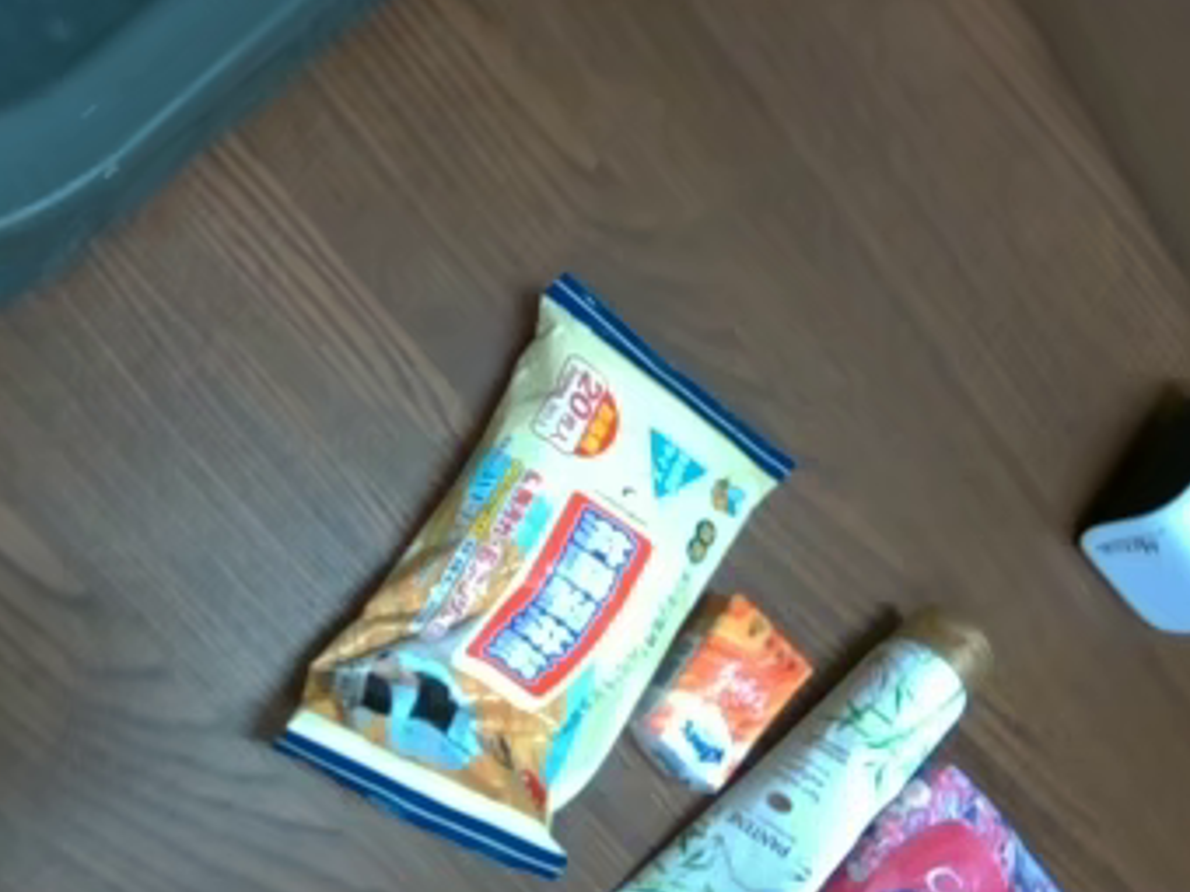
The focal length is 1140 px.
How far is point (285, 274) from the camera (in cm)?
44.8
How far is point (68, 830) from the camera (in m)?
0.425
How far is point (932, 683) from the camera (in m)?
0.514
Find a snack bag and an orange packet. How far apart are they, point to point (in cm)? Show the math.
Snack bag: pixel (477, 683), depth ≈ 46.7 cm
Orange packet: pixel (726, 687), depth ≈ 49.6 cm
Offset across the image ≈ 10.7 cm
Depth offset = 49.6 − 46.7 = 2.9 cm
Distance = √(offset across the image² + depth offset²) = √(10.7² + 2.9²) = 11.1 cm
